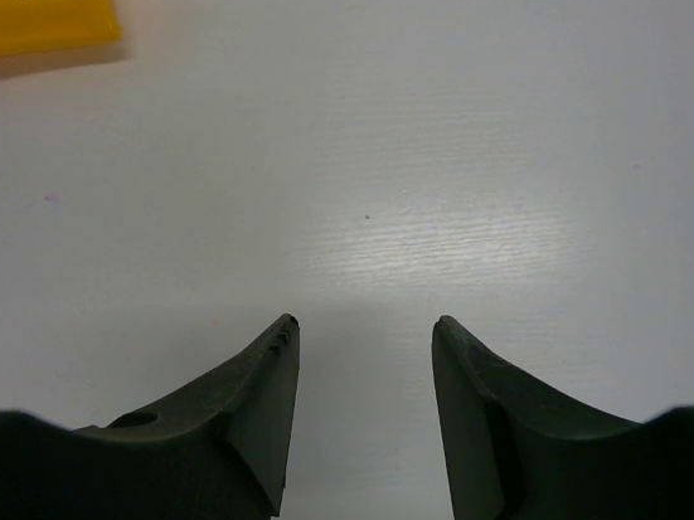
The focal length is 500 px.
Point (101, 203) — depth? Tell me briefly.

31.1 centimetres from the camera.

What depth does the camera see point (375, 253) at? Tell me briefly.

30.7 centimetres from the camera.

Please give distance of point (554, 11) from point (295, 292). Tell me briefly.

Straight line: 25.3 centimetres.

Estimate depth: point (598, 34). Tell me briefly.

Looks like 31.8 centimetres.

